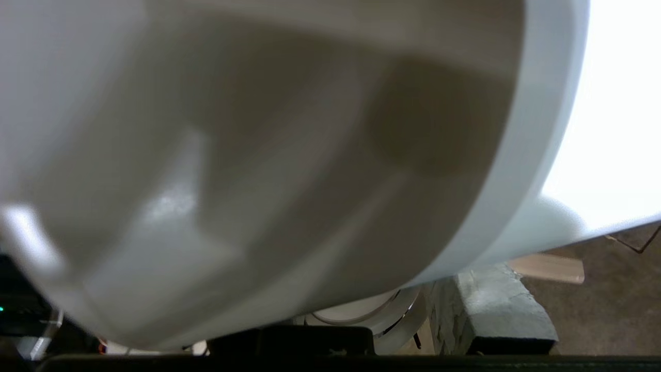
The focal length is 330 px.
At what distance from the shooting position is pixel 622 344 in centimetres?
34.5

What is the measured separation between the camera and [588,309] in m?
0.375

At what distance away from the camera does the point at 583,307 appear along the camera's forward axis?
15.02 inches

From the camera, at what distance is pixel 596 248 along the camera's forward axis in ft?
1.239

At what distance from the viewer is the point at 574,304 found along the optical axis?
390mm

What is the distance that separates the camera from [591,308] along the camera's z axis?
1.223 feet

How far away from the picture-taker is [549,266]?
0.321 m

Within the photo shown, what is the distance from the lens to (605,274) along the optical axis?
0.364 meters

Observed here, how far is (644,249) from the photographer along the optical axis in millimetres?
335

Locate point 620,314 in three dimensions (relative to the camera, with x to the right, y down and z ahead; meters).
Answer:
(0.302, 0.132, 0.347)
